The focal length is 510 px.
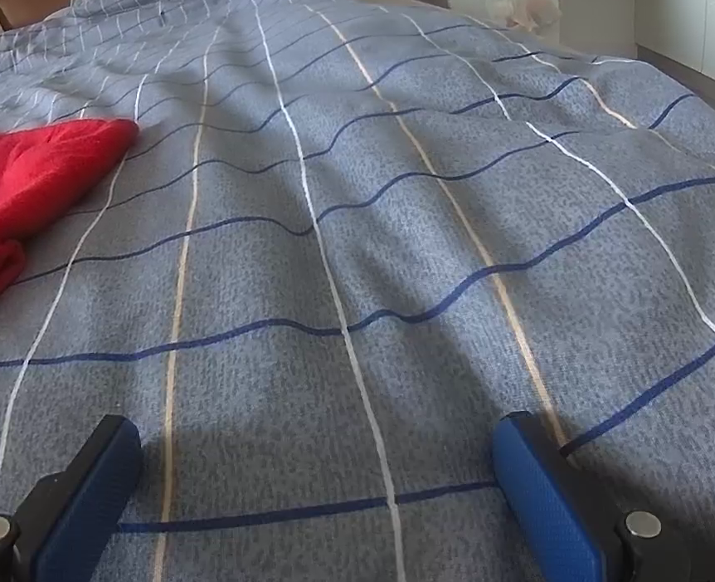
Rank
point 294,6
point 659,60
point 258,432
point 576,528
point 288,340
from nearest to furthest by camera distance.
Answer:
point 576,528, point 258,432, point 288,340, point 294,6, point 659,60

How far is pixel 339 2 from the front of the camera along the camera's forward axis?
0.42 metres

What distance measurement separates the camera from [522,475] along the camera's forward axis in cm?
8.4

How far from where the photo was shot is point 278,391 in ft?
0.37

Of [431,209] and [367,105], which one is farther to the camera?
[367,105]

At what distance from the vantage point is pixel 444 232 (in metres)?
0.14

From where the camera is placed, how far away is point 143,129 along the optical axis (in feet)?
0.85

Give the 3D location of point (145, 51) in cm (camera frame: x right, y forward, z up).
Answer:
(-24.4, 51.1, 28.2)

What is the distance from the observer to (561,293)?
0.12 metres

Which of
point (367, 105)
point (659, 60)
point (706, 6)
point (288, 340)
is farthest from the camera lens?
point (659, 60)

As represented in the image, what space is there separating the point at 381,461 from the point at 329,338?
0.124ft

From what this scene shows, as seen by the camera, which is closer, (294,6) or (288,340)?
(288,340)

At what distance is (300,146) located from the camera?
0.703 feet

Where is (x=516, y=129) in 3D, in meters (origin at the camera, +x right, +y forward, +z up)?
(0.063, 0.186, 0.062)

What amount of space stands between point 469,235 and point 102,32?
3.462ft

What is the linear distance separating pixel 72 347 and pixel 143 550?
2.75 inches

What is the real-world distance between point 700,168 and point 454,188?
89 mm

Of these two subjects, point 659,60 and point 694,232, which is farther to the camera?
point 659,60

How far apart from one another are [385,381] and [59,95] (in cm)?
41.7

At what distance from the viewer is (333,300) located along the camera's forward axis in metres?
0.14

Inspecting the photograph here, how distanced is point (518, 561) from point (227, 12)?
82.2cm

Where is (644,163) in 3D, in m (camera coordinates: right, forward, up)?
(0.096, 0.146, 0.041)

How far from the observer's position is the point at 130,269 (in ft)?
0.52
